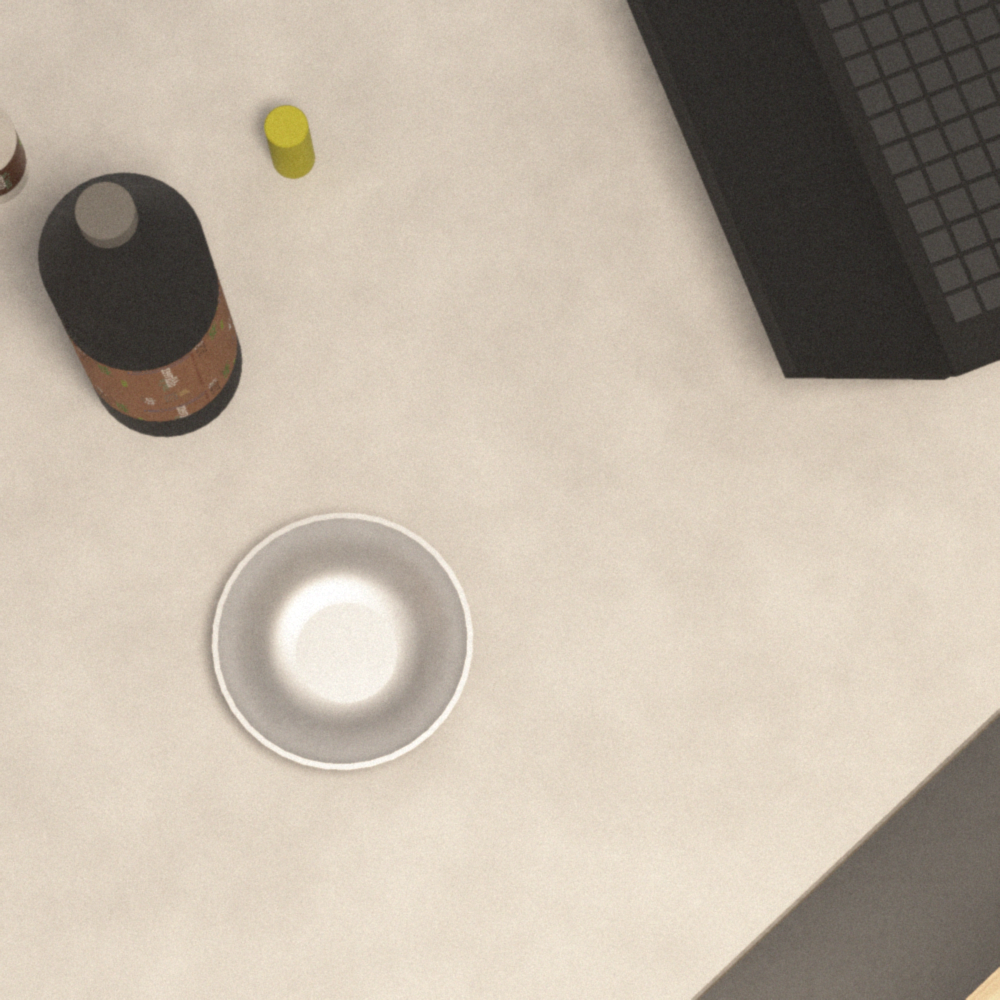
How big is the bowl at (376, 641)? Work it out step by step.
True span ≈ 14.5 cm
Edge pixels: (212, 641), (472, 641)
Apparent span = 472 − 212 = 260 px
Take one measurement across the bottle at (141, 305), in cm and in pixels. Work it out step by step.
True span ≈ 8.8 cm
Edge pixels: (70, 340), (216, 270)
Apparent span = √((216 − 70)² + (340 − 270)²) = 162 px
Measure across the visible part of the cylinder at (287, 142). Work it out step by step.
True span ≈ 2.4 cm
Edge pixels: (269, 147), (310, 136)
Apparent span = √((310 − 269)² + (147 − 136)²) = 42 px
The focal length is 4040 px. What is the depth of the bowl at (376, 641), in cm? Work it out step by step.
Depth = focal length × true span ÷ apparent span = 4040 × 14.5 ÷ 260 = 225.3 cm
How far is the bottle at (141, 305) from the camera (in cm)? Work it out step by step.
Depth = focal length × true span ÷ apparent span = 4040 × 8.8 ÷ 162 = 219.5 cm
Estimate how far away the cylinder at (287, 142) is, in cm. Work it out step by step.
Depth = focal length × true span ÷ apparent span = 4040 × 2.4 ÷ 42 = 230.9 cm
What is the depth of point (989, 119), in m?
2.342
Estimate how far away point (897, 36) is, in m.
2.353
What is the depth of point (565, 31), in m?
2.372
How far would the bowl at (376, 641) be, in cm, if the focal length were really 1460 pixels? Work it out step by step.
Depth = focal length × true span ÷ apparent span = 1460 × 14.5 ÷ 260 = 81.4 cm
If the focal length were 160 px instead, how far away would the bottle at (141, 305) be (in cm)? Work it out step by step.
Depth = focal length × true span ÷ apparent span = 160 × 8.8 ÷ 162 = 8.7 cm
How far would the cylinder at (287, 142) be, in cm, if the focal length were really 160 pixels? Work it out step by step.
Depth = focal length × true span ÷ apparent span = 160 × 2.4 ÷ 42 = 9.1 cm
